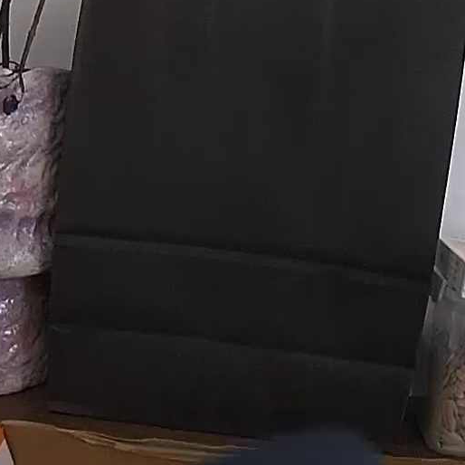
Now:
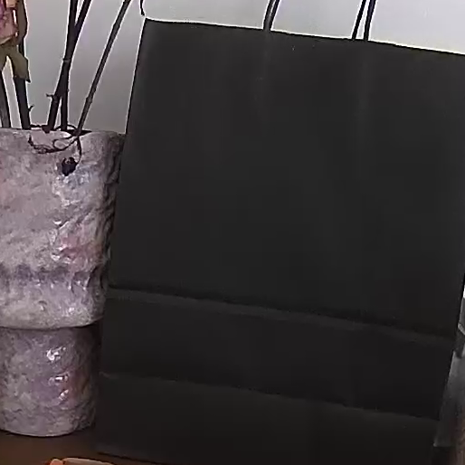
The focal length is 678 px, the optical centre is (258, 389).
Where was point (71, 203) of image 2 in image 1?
[14, 144]
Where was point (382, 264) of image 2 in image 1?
[350, 201]
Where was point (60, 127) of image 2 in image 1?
[1, 64]
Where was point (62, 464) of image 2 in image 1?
[0, 427]
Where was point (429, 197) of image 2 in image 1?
[401, 129]
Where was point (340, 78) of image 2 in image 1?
[303, 3]
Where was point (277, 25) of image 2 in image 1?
out of view
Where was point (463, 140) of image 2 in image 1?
[438, 68]
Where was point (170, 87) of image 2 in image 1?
[119, 17]
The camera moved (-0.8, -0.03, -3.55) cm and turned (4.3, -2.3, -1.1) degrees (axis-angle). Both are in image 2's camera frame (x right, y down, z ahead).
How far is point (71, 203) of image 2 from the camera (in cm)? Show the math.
In image 1: (14, 144)
Lens distortion: too large to triangulate
Estimated depth ~ 46.1 cm
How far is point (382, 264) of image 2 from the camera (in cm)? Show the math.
In image 1: (350, 201)
Lens distortion: too large to triangulate
Estimated depth ~ 45.9 cm
